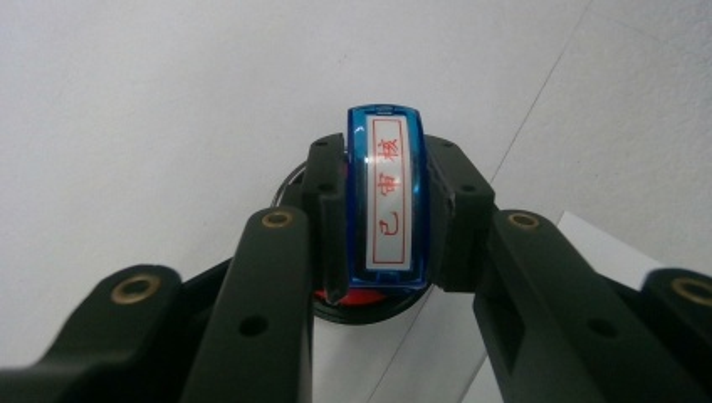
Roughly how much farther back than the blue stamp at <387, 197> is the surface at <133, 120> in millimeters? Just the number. 68
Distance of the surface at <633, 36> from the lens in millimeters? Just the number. 168
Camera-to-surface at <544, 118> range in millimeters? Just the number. 159
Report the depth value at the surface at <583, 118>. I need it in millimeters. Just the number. 159
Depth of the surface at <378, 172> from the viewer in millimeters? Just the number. 100
